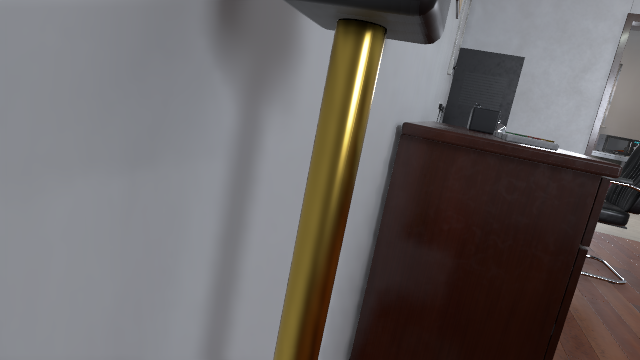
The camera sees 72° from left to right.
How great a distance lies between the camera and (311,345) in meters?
0.225

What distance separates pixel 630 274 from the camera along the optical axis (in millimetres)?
3198

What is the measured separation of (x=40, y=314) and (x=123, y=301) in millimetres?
48

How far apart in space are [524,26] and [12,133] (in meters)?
5.054

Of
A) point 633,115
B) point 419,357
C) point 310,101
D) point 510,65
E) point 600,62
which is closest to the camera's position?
point 310,101

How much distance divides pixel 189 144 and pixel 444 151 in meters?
0.873

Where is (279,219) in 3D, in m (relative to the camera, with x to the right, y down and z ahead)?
(-0.037, 0.037, 0.404)

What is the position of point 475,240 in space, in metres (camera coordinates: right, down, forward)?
(0.368, 0.143, 1.034)

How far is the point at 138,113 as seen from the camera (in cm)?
19.2

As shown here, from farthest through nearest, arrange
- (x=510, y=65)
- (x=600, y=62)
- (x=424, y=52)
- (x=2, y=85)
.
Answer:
(x=600, y=62)
(x=510, y=65)
(x=424, y=52)
(x=2, y=85)

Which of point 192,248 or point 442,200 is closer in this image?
point 192,248

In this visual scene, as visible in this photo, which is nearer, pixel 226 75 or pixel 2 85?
pixel 2 85

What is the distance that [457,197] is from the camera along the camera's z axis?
1.033 m

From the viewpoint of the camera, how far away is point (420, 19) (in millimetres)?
172

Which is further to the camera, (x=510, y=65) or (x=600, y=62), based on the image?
(x=600, y=62)

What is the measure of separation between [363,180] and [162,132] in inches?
23.84

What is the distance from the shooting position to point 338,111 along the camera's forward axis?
20.1 centimetres

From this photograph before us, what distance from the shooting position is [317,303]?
0.720 ft

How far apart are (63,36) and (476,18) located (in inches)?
196.96

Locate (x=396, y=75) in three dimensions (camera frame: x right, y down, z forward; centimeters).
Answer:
(15.3, -20.9, 87.4)

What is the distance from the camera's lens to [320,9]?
0.616ft

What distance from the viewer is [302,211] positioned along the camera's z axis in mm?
217

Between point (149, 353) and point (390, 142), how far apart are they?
84.8cm
